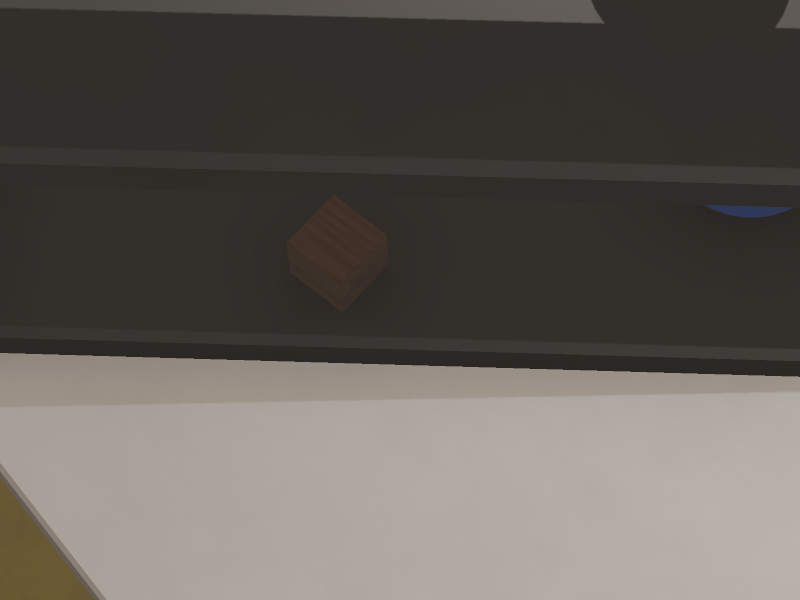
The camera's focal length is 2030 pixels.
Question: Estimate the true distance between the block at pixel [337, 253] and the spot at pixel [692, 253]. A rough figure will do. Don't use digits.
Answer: One hundred fifty millimetres

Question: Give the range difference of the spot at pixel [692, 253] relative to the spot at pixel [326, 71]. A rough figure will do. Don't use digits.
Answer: One hundred thirty-four millimetres

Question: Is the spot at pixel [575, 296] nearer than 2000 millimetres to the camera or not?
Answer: Yep

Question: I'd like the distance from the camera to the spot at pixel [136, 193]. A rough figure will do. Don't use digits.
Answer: Eight hundred fifty-eight millimetres

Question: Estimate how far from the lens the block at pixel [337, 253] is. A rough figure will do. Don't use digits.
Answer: Eight hundred thirteen millimetres

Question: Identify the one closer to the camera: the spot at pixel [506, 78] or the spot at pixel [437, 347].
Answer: The spot at pixel [506, 78]

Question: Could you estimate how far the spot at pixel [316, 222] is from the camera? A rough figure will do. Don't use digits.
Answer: Eight hundred nineteen millimetres

